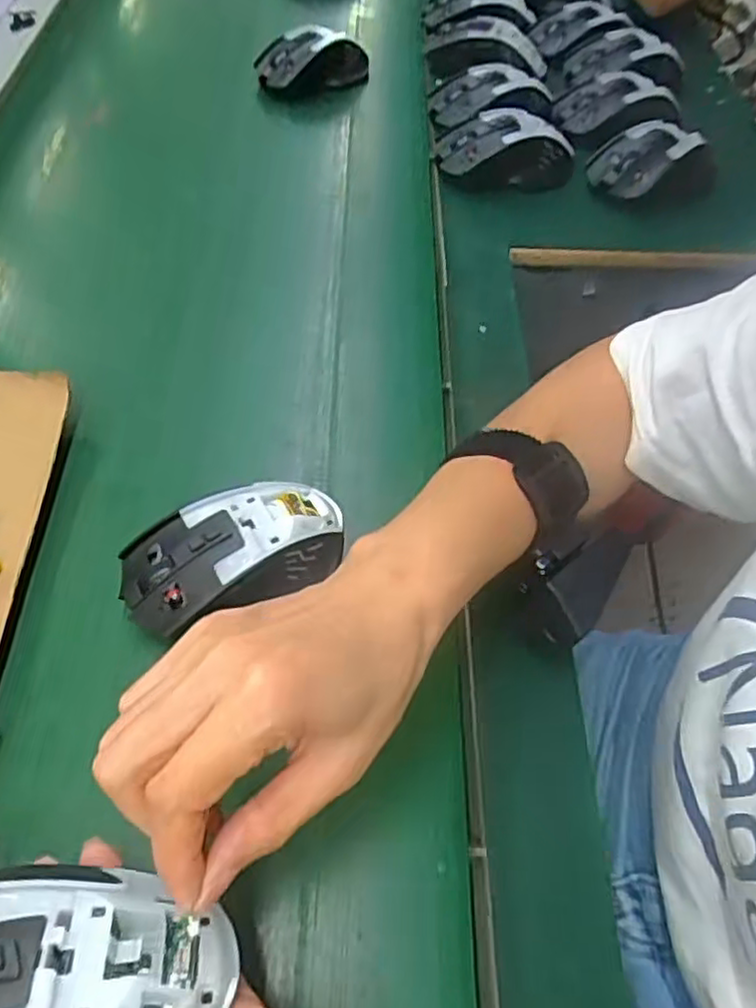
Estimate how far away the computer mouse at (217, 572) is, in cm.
35.5
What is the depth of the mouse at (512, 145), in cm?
56.3
